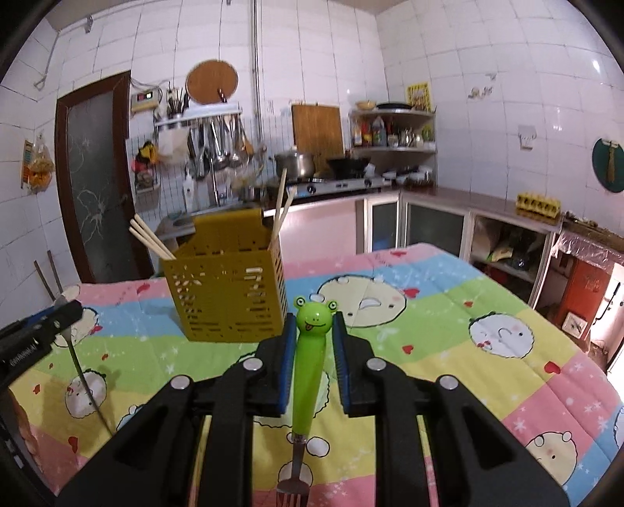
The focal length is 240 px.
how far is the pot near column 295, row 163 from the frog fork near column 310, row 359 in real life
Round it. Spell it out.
one hundred thirty-seven centimetres
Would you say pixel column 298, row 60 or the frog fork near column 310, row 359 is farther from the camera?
pixel column 298, row 60
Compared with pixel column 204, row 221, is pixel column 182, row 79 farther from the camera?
yes
